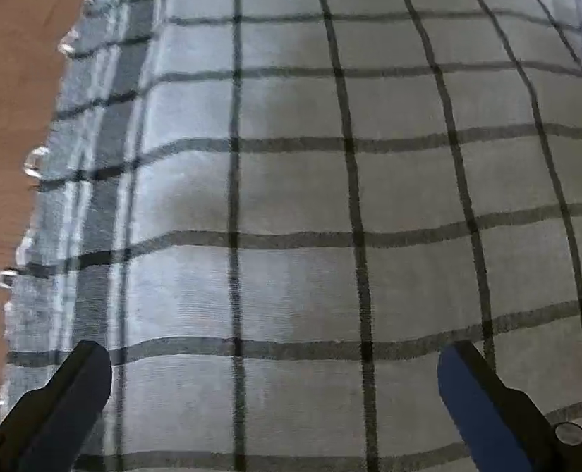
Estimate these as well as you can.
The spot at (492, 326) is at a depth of 191 mm.
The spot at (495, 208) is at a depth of 212 mm.
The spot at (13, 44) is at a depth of 296 mm.
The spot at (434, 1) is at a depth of 269 mm.
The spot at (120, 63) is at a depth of 263 mm.
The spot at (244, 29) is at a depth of 265 mm.
